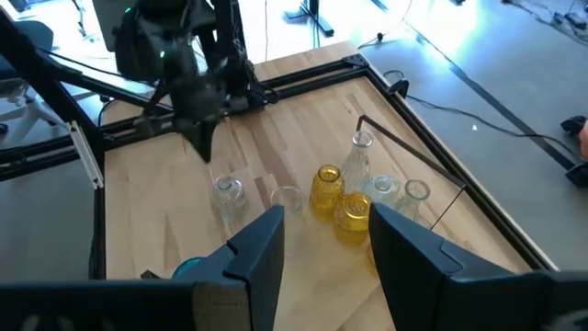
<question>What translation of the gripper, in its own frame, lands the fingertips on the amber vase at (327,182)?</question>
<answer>Right by 3.3 centimetres, down by 13.9 centimetres, forward by 34.6 centimetres.</answer>
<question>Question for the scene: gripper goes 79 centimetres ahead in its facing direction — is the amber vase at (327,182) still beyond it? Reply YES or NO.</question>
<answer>NO.</answer>
